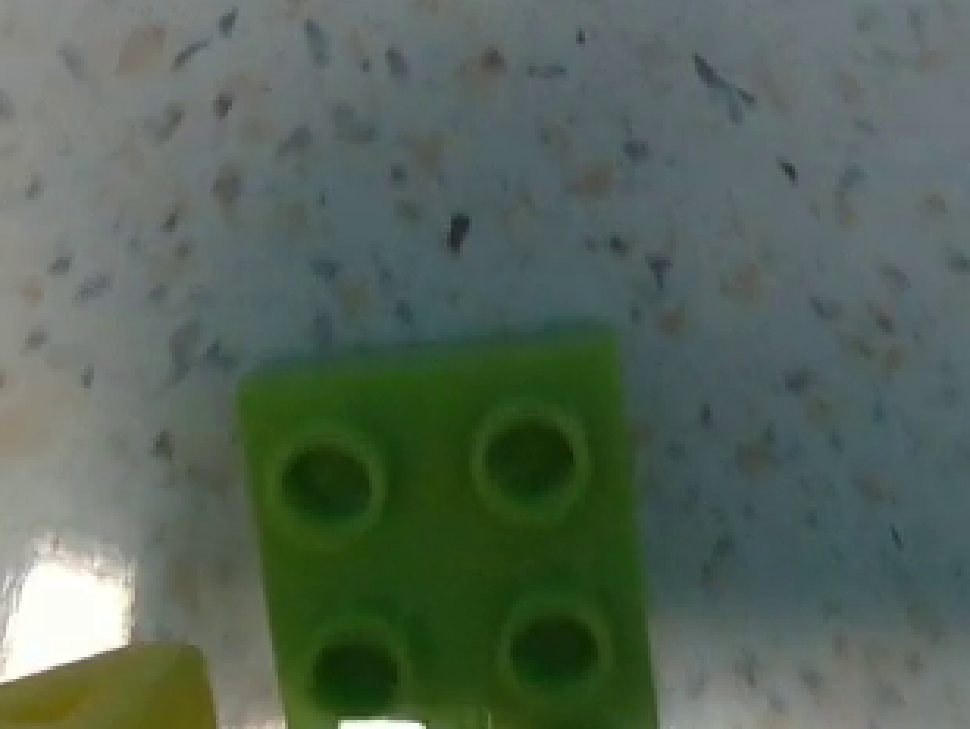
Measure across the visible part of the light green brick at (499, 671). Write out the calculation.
True size ~ 3.0 cm
Opposite edges: (283, 698), (649, 653)
Size in the image = sqrt((649 - 283)**2 + (698 - 653)**2) = 369 px
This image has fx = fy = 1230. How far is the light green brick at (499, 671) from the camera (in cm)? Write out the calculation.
Distance = focal length * true size / size in the image = 1230 * 3.0 / 369 = 10.0 cm
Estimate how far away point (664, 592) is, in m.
0.112
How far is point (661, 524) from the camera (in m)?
0.111
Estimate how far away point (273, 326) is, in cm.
10.8
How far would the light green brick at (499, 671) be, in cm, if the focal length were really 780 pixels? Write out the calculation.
Distance = focal length * true size / size in the image = 780 * 3.0 / 369 = 6.3 cm
